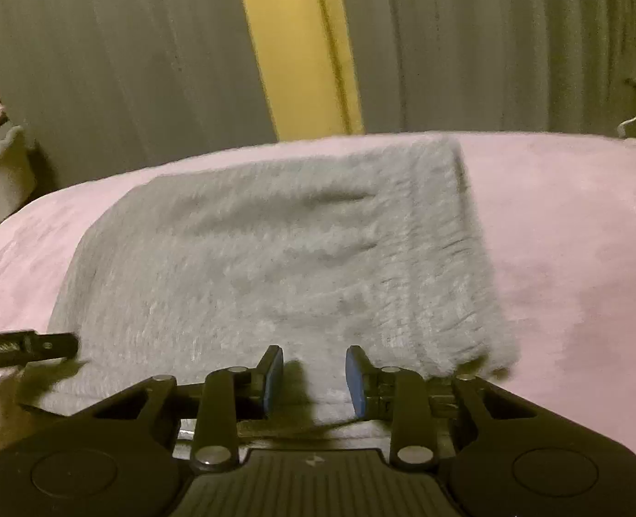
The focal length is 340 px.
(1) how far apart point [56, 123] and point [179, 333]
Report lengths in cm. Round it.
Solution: About 156 centimetres apart.
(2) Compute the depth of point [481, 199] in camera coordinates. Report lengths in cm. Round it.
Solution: 31 centimetres or so.
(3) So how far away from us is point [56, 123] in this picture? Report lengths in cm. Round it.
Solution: 109 centimetres or so.
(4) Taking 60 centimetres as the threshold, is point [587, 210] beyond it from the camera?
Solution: No.
